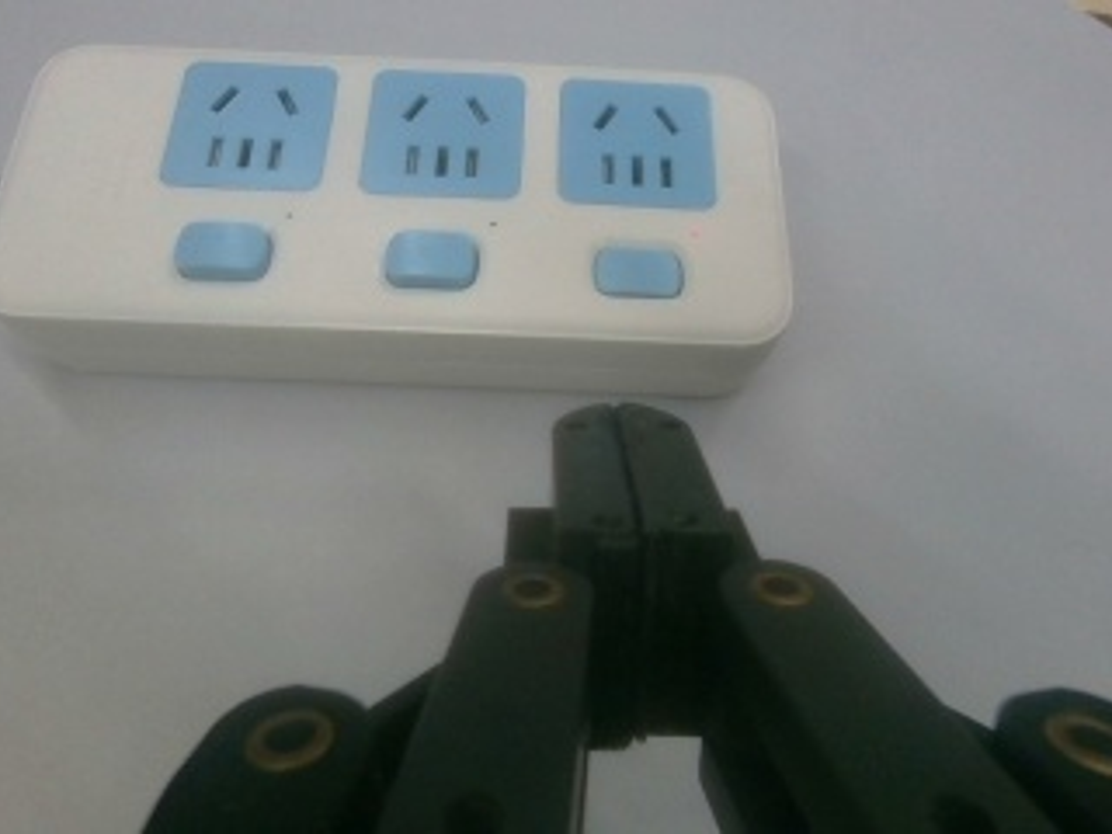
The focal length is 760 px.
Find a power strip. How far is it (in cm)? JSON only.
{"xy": [279, 217], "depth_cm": 15.6}
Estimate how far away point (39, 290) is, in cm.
14.8
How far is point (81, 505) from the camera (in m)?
0.163
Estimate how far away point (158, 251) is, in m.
0.152
